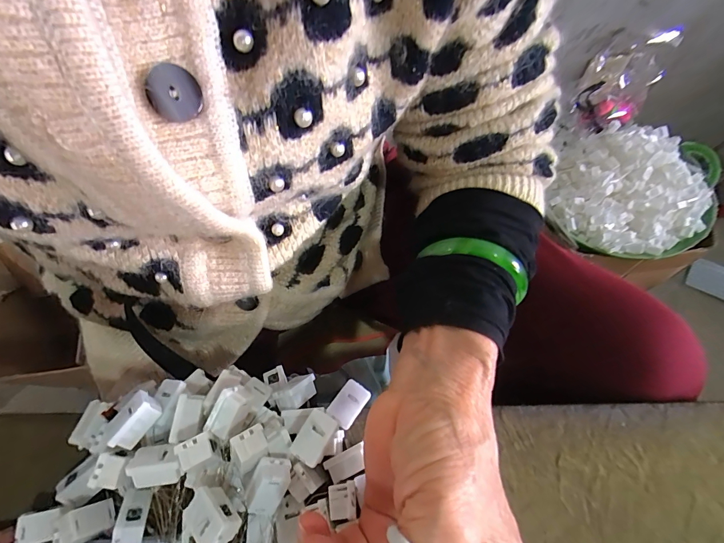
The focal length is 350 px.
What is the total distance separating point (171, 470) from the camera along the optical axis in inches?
7.25

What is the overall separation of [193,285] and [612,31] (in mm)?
968

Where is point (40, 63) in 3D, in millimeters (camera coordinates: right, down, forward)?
(-90, -58, 98)

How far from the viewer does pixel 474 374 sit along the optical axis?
0.17 m

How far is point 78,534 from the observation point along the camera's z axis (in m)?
0.18

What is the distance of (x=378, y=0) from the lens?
16.2 centimetres

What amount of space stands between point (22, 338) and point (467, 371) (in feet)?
3.43

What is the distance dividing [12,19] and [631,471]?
0.33 m

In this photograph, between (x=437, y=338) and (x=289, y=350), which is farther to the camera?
(x=289, y=350)

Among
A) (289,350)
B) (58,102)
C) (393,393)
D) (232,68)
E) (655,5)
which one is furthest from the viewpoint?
(655,5)

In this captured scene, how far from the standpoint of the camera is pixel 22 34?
9.4 centimetres

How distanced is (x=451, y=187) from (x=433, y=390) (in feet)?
0.52

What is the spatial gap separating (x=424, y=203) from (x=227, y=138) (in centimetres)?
16.9

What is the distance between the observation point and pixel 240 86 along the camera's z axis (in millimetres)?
153

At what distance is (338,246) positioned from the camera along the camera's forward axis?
0.995ft

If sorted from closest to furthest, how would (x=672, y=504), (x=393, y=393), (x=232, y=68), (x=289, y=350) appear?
(x=232, y=68) → (x=393, y=393) → (x=672, y=504) → (x=289, y=350)

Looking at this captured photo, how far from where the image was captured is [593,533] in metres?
0.19

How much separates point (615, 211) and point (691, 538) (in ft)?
2.16

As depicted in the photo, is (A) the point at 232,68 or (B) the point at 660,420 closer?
(A) the point at 232,68

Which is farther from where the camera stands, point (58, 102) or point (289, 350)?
point (289, 350)

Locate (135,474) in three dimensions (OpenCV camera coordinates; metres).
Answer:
(-0.117, 0.105, 0.181)

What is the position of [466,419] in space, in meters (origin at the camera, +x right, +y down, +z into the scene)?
(0.043, 0.062, 0.145)

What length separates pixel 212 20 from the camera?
14.1 centimetres
